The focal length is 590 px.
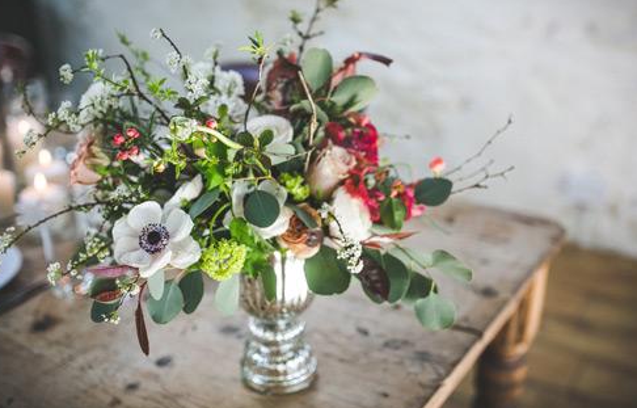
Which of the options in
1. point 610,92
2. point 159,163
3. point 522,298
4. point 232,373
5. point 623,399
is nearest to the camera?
point 159,163

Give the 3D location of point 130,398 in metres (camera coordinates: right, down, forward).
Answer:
(-0.27, 0.27, 0.84)

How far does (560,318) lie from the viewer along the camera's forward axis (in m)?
2.08

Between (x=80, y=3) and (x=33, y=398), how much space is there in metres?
3.33

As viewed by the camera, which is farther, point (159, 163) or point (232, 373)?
point (232, 373)

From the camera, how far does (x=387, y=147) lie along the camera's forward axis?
9.79 ft

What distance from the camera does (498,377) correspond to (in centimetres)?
127

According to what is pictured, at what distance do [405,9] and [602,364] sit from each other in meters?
1.68

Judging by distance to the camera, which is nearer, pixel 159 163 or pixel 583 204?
pixel 159 163

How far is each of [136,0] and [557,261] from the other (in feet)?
8.79

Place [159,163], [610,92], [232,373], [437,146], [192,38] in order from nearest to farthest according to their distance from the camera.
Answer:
[159,163]
[232,373]
[610,92]
[437,146]
[192,38]

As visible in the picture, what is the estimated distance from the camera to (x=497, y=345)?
1.26 metres

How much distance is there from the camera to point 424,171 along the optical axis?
291cm

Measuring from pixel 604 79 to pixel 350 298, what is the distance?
5.77ft

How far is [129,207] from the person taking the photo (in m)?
0.76

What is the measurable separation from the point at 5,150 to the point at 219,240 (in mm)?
1350

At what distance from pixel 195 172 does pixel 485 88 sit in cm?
209

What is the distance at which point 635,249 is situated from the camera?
2447 millimetres

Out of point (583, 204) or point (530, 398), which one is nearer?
point (530, 398)

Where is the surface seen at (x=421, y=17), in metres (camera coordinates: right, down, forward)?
(0.46, -0.83, 2.64)

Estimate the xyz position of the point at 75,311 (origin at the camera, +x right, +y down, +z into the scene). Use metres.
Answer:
(-0.42, 0.19, 1.04)

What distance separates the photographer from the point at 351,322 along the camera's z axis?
1.01m

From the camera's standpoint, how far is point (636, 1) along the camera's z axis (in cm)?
218
